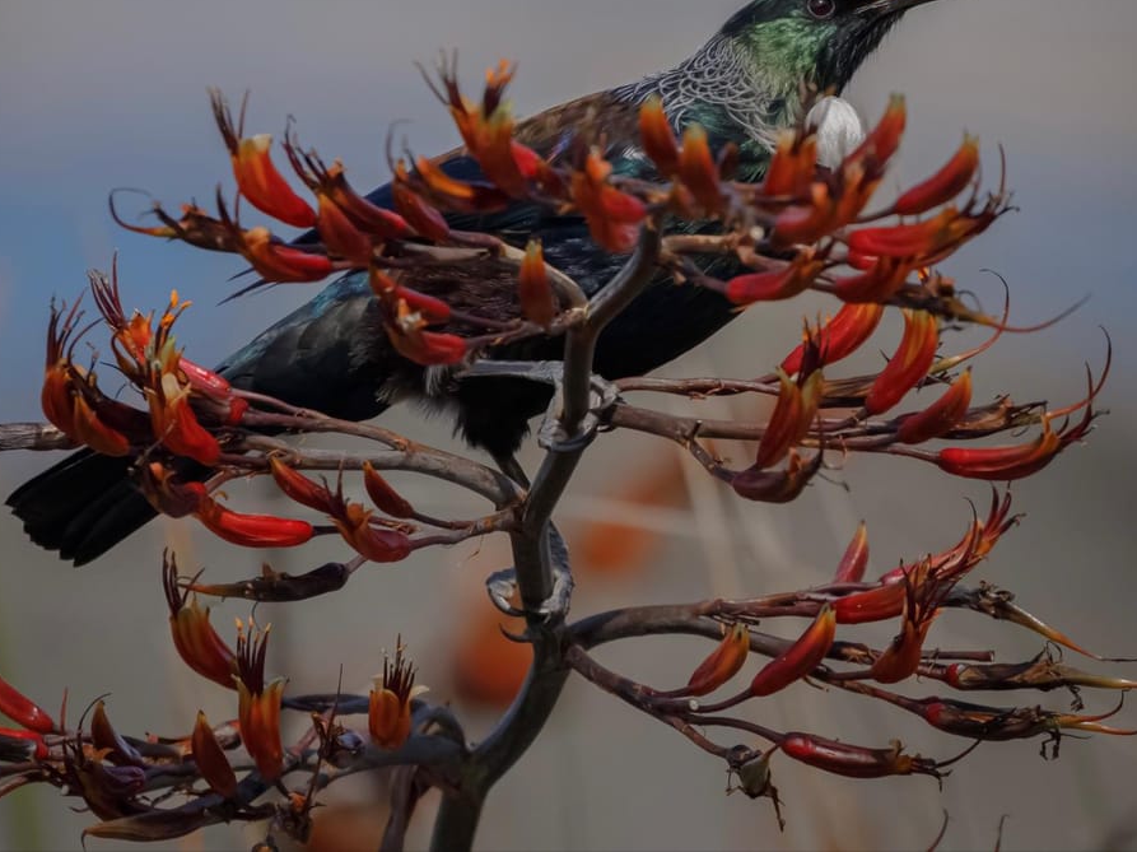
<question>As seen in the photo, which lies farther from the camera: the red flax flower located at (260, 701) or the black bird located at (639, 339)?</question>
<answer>the black bird</answer>
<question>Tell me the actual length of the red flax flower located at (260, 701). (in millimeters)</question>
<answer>36mm</answer>
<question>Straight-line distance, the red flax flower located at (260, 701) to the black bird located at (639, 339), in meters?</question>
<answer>0.255m</answer>
